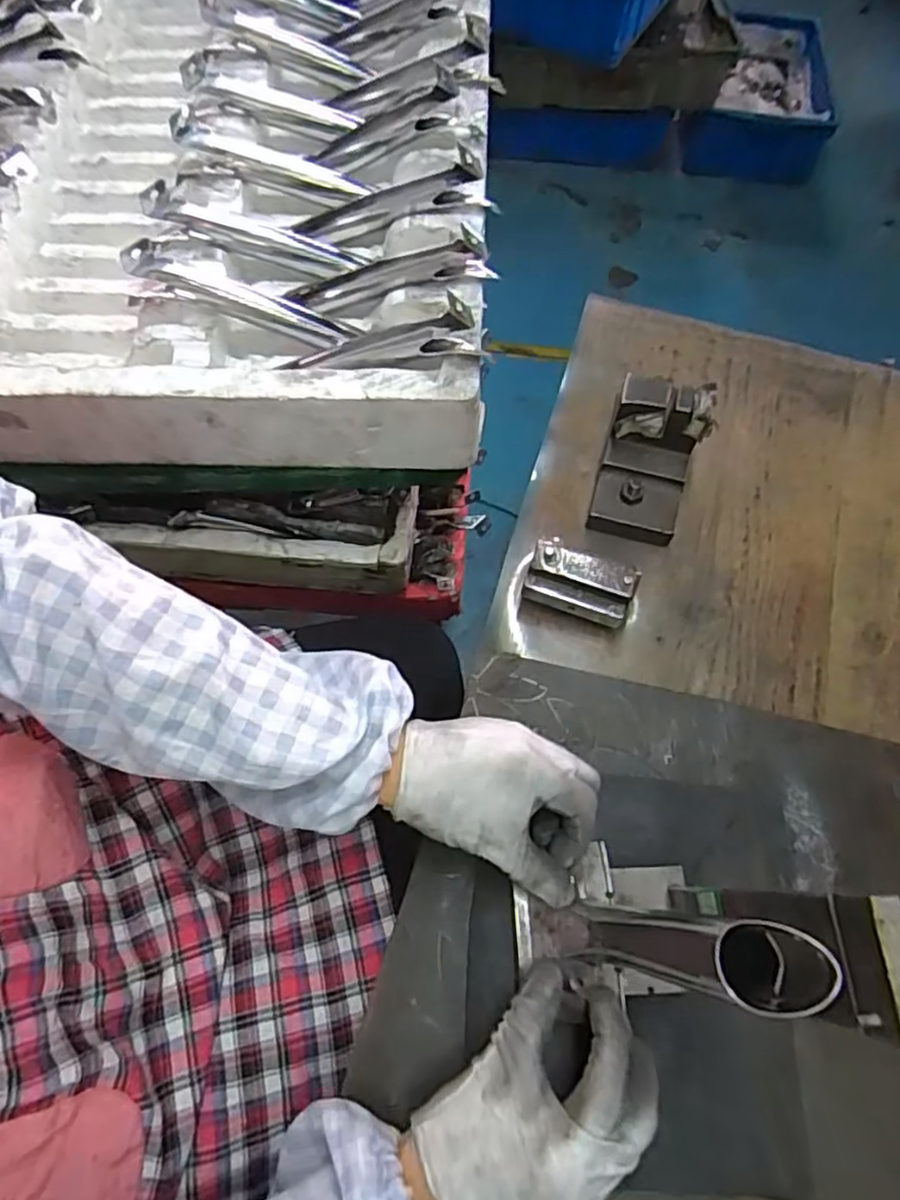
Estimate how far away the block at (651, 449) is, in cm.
49.2
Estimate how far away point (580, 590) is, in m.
0.445
